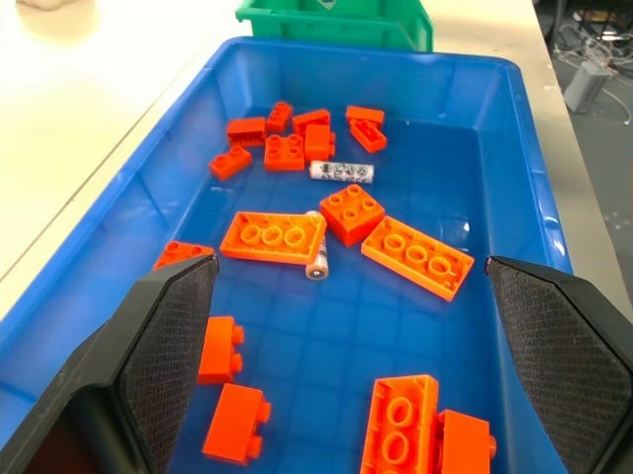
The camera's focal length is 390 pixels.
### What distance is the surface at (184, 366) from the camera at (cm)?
7.6 cm

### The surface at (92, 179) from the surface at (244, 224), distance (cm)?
14.8 cm

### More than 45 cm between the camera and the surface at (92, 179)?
no

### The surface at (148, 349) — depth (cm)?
6.3 cm

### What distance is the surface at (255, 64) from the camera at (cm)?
32.8 cm

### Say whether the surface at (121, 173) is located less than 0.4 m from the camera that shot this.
yes

